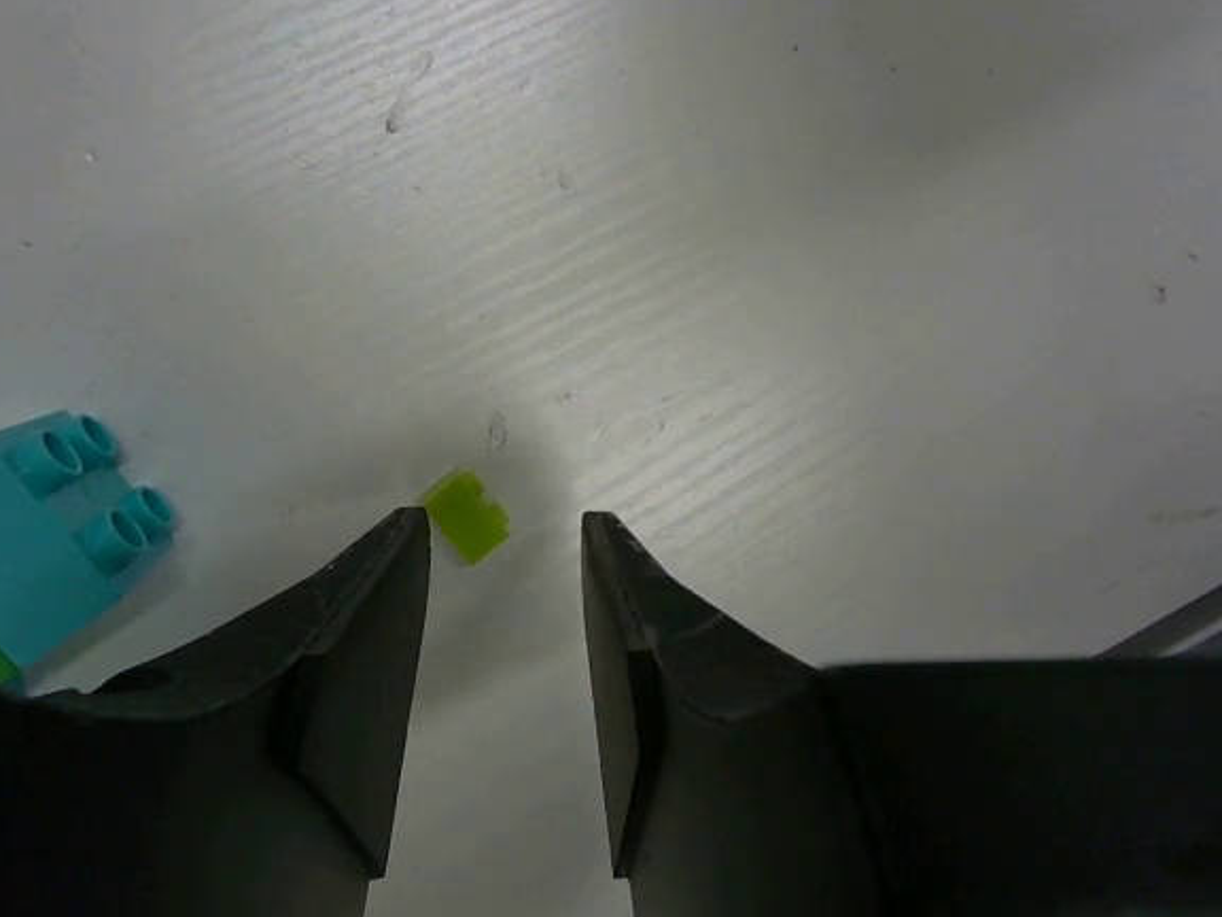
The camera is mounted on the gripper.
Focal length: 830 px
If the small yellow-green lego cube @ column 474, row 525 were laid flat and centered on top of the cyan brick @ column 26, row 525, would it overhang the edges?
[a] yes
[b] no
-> b
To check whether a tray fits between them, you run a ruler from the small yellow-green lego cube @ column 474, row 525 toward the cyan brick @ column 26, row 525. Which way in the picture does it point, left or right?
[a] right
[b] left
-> b
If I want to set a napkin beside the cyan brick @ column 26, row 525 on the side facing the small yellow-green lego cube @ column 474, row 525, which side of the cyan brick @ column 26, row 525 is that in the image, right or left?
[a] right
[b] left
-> a
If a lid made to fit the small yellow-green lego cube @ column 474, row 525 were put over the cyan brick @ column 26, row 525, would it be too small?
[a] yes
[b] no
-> a
